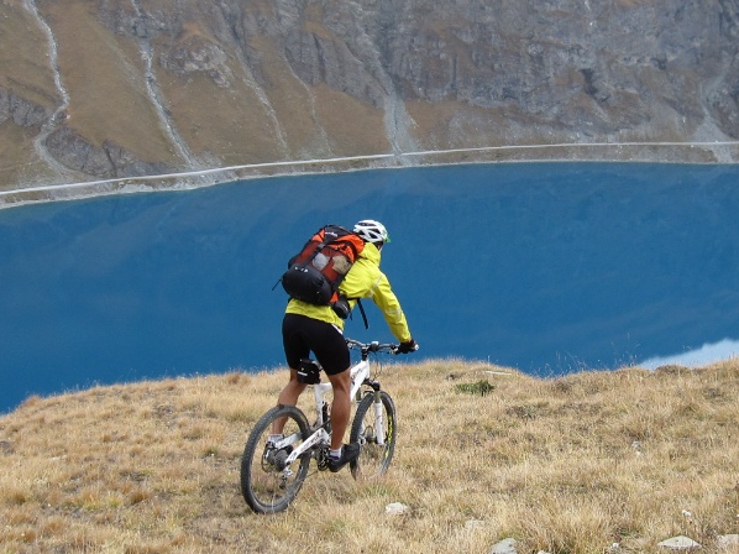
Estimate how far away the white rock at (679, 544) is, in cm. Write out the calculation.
Opposite edges: (658, 545), (701, 545)
Actual size ≈ 39.4 cm
Size in the image = 701 − 658 = 43 px
Focal length ≈ 860 px
Distance = focal length × actual size ÷ size in the image = 860 × 39.4 ÷ 43 = 788.0 cm
